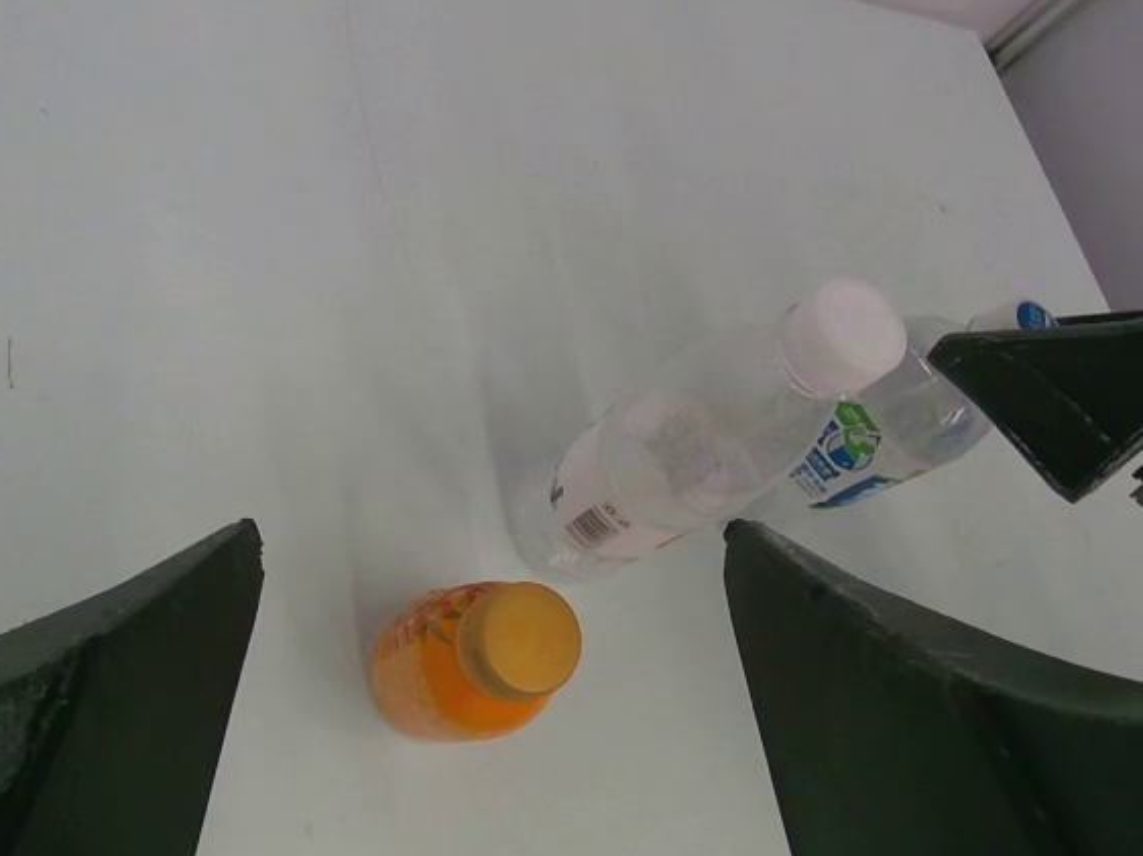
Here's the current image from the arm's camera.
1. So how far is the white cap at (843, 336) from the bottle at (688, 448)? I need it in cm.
They're about 7.2 cm apart.
